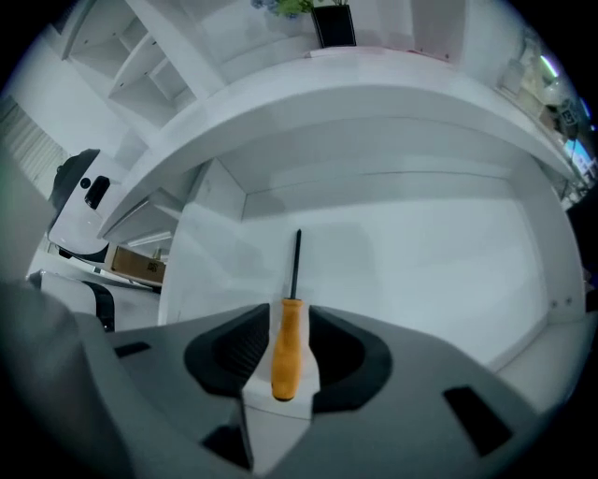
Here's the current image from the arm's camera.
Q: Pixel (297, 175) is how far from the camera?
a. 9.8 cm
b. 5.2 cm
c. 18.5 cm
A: c
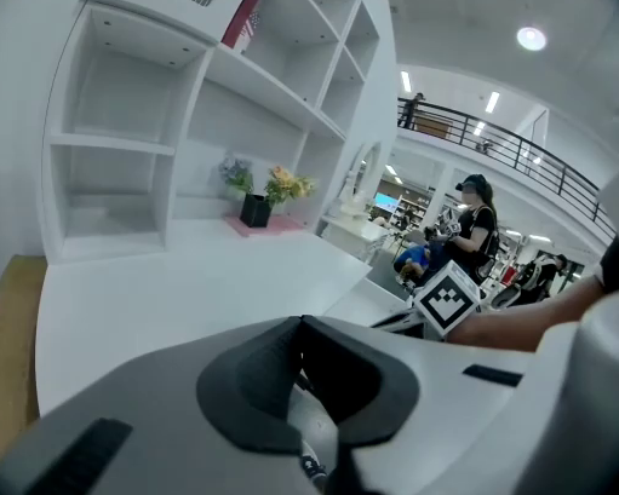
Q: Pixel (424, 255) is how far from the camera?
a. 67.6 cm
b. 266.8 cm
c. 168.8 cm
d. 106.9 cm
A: b
